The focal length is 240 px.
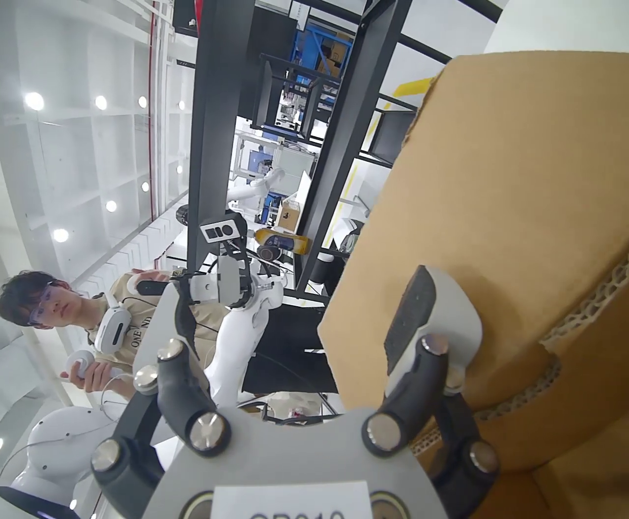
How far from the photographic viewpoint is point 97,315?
2.690 feet

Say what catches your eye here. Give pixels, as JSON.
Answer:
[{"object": "box", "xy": [589, 393]}]

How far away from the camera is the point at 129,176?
473.8cm

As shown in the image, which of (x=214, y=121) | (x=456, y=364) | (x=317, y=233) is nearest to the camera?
(x=456, y=364)

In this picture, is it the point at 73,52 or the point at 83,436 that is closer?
the point at 83,436

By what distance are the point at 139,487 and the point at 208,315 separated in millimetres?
863

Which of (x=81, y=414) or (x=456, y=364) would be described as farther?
(x=81, y=414)

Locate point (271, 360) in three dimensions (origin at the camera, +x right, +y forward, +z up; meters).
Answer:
(-0.121, 0.787, -0.329)

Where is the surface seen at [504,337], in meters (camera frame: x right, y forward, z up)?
(0.077, 0.090, -0.030)

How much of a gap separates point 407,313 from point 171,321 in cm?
9.0

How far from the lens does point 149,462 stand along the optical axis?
0.065 meters

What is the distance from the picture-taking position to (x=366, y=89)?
0.493 m

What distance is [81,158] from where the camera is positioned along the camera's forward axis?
3.730 m

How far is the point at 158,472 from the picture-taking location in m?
0.065

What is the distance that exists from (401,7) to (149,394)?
2.188ft

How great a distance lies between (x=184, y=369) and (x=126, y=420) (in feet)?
0.075

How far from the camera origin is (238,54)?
0.555m

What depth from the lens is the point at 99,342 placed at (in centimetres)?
69.7
